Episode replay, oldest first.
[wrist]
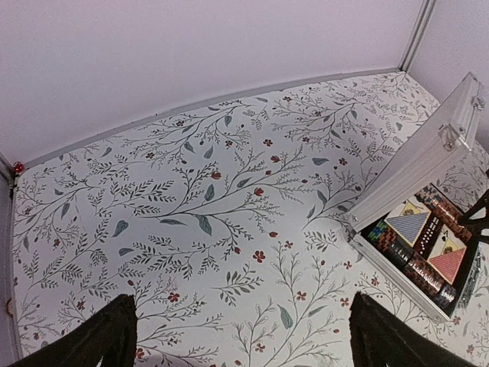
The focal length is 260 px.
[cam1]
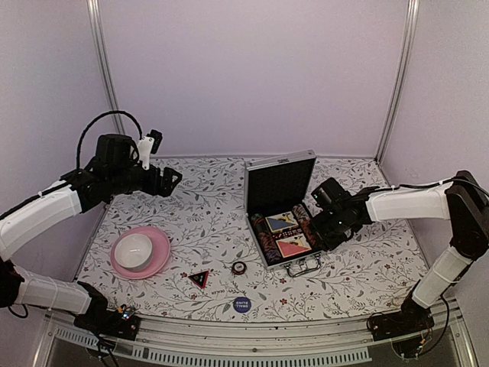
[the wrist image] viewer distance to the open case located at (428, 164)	7.7 inches.
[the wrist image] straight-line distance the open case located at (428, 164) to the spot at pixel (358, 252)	7.8 inches.
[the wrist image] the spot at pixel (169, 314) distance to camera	11.6 inches.
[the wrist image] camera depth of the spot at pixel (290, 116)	20.3 inches.
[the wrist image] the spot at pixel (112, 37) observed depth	14.1 inches.
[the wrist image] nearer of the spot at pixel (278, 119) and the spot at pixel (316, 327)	The spot at pixel (316, 327).
